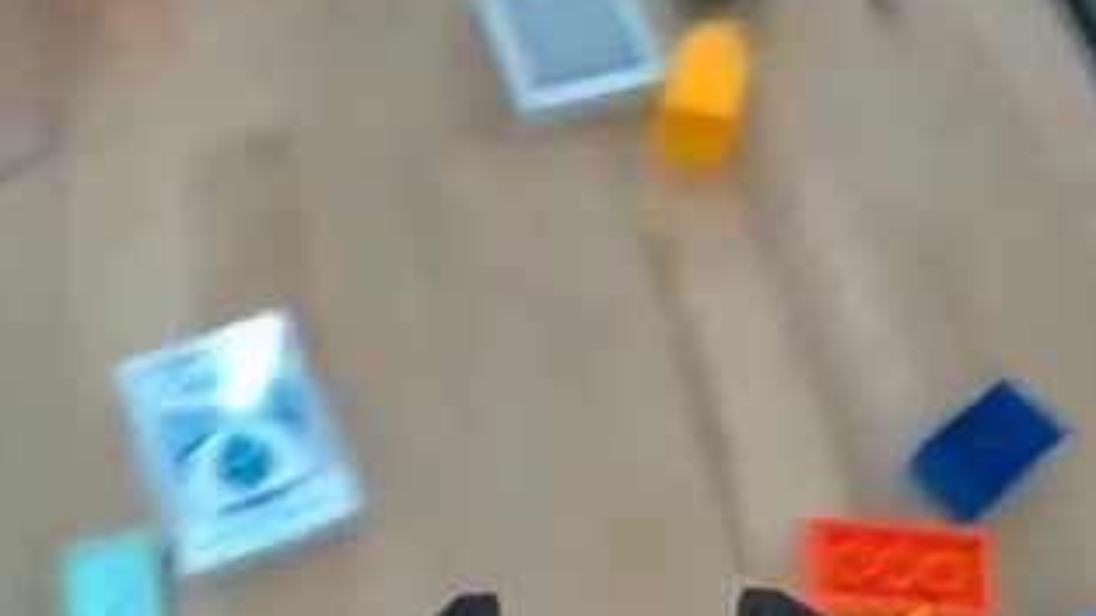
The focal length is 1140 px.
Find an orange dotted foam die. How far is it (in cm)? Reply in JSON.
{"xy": [712, 68], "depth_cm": 48.0}
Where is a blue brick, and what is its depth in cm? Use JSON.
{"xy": [999, 435], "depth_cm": 41.4}
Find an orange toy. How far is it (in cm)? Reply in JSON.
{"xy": [891, 565], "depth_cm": 39.3}
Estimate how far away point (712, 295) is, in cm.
46.5
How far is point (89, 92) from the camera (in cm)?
50.7
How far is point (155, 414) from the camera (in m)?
0.415
